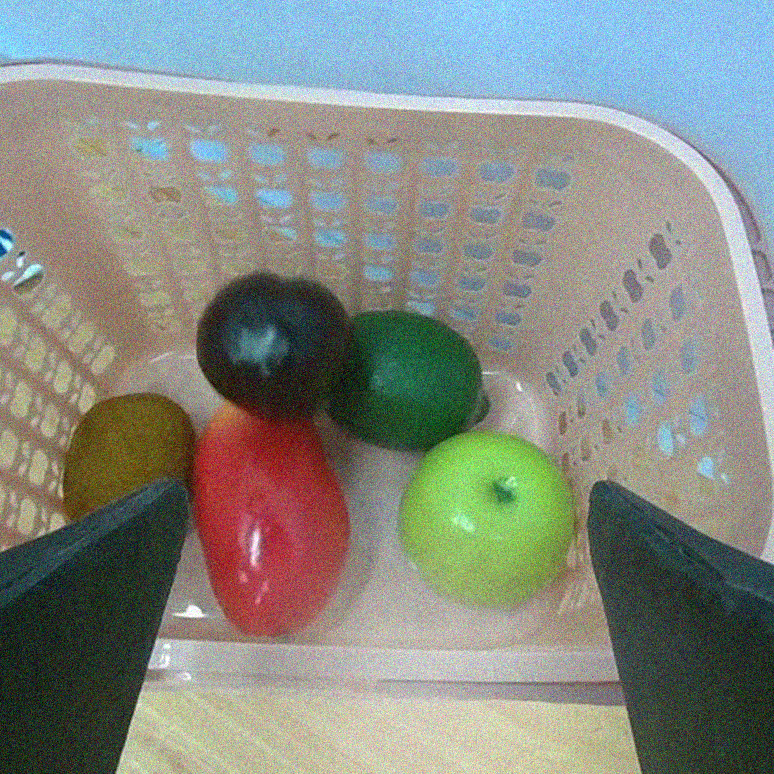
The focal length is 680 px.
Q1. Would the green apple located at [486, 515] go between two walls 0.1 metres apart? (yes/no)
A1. Yes

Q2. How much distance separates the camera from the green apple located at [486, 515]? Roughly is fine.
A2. 0.29 metres

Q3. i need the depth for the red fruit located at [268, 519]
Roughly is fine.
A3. 0.27 metres

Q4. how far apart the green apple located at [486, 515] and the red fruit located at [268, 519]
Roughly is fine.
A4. 0.09 metres

